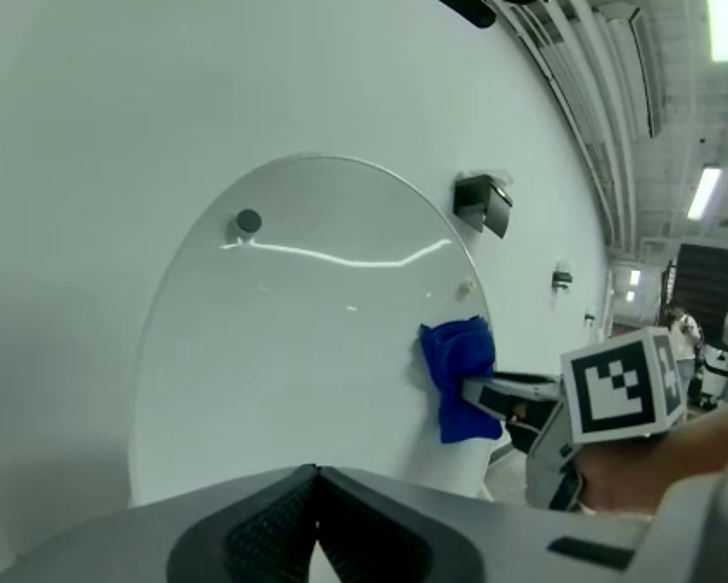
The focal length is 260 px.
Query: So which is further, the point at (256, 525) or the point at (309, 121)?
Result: Looks like the point at (309, 121).
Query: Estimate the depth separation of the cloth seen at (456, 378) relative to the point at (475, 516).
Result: Close to 207 millimeters.
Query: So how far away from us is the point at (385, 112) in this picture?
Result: About 586 millimeters.
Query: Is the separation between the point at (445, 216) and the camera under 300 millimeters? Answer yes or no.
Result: no
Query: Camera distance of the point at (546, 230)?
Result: Maybe 1342 millimeters.
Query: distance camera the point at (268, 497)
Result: That's 62 millimeters.
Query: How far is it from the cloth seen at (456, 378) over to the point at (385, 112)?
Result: It comes to 607 millimeters.
